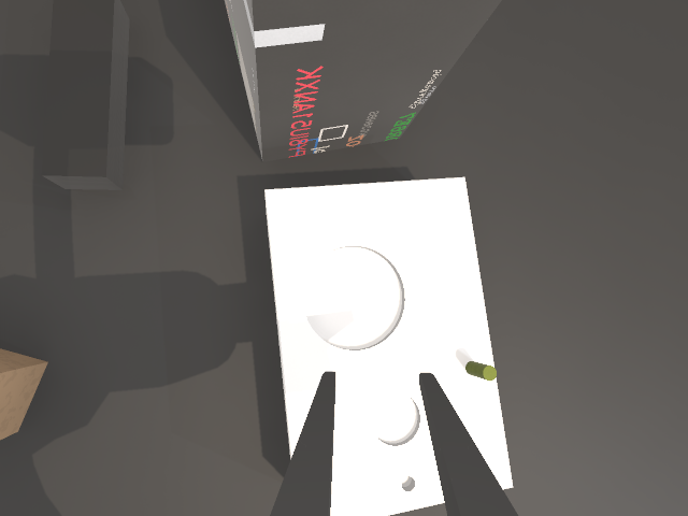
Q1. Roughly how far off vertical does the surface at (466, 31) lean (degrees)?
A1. 0

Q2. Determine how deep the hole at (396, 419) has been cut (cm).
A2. 0.3

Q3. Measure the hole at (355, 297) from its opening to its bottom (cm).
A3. 0.4

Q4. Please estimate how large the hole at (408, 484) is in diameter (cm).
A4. 0.6

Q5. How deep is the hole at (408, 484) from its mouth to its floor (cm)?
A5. 0.5

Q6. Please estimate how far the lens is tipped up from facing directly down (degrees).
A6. 12

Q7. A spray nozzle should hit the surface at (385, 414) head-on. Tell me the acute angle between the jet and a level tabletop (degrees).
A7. 90

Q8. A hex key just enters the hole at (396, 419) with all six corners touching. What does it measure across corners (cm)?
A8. 2.2

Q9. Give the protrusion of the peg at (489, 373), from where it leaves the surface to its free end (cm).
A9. 1.5

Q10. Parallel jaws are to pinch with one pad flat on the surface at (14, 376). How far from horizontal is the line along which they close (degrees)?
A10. 0

